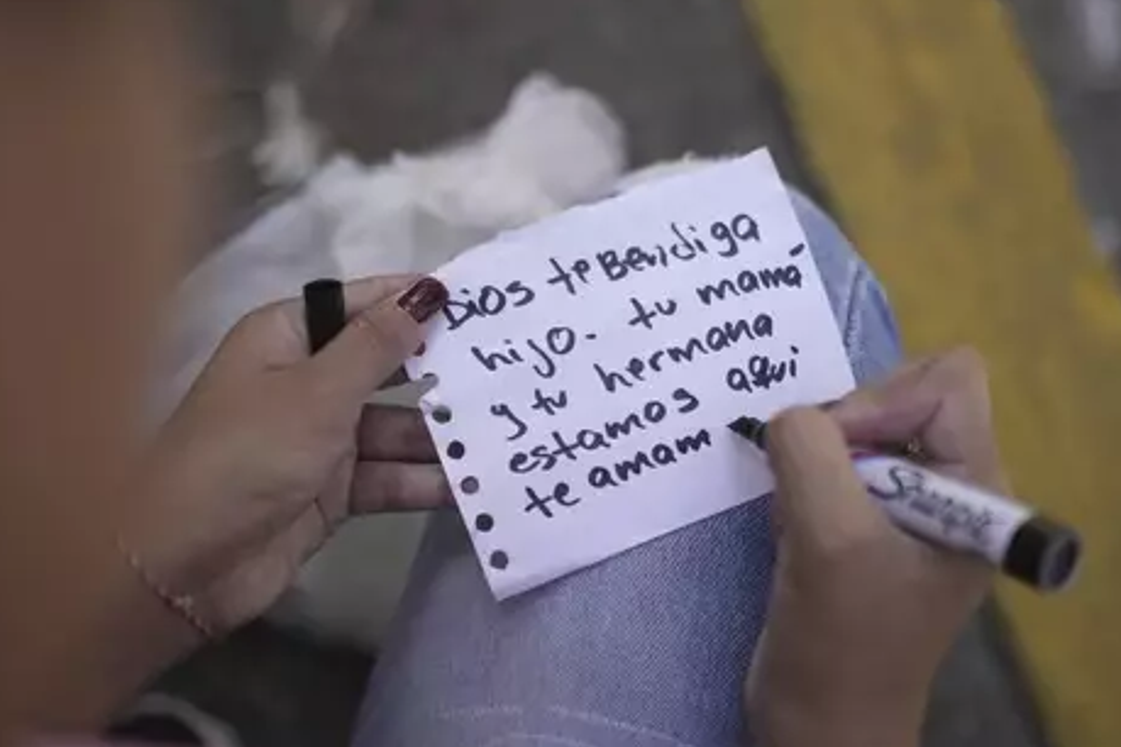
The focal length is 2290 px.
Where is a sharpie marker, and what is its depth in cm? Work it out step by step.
Pixel: (961, 516)
Edges: (736, 421), (1078, 570)
Size in pixels = √((1078 − 736)² + (570 − 421)²) = 373 px
Physical size ≈ 11.4 cm
Distance from the camera = focal length × physical size / size in pixels = 2290 × 11.4 / 373 = 70.0 cm
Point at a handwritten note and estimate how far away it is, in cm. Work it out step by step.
Pixel: (623, 367)
Edges: (462, 513), (794, 216)
Size in pixels = √((794 − 462)² + (513 − 216)²) = 445 px
Physical size ≈ 15.5 cm
Distance from the camera = focal length × physical size / size in pixels = 2290 × 15.5 / 445 = 79.8 cm
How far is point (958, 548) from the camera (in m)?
0.708
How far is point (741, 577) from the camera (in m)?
0.783
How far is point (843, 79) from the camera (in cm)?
105.2
